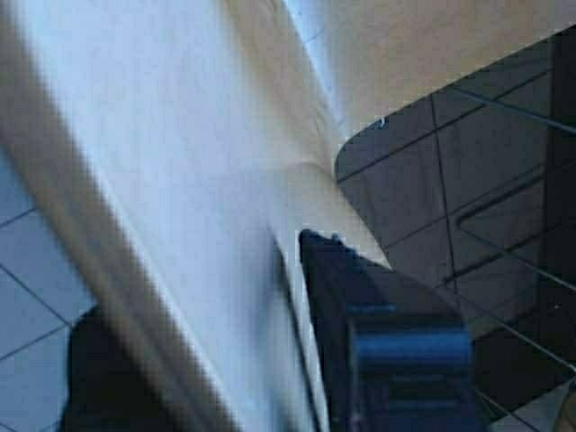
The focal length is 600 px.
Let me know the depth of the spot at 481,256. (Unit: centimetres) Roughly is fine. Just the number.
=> 168
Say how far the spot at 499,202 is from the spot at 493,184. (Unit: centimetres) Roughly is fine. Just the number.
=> 7
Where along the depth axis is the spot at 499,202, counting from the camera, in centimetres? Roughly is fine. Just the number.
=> 150
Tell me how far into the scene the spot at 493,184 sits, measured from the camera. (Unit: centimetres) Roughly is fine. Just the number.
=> 145
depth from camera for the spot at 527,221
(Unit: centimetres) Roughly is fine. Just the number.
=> 161
